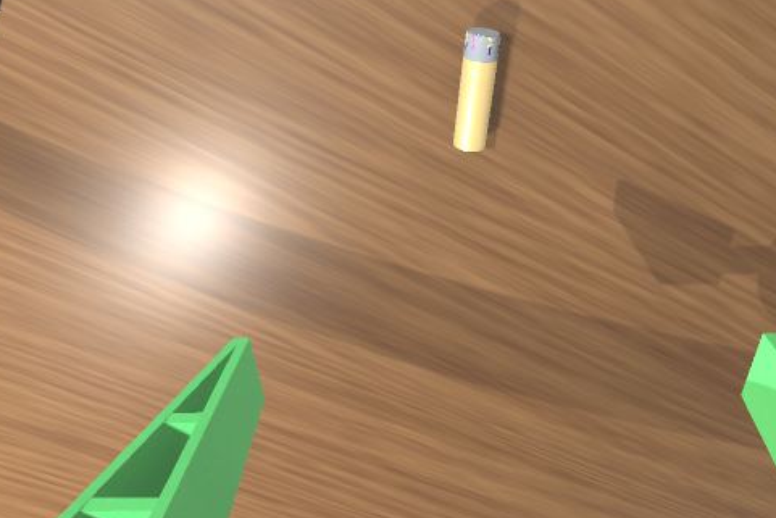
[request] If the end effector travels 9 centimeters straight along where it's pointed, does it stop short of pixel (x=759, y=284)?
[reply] Yes
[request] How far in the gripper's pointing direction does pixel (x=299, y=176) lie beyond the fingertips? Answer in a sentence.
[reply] The forward offset of pixel (x=299, y=176) from the gripper's fingertips along the gripper's axis is 22.3 centimeters.
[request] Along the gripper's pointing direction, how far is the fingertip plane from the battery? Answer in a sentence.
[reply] In the gripper's forward direction, the gap from the tips to the battery measures 20.5 centimeters.
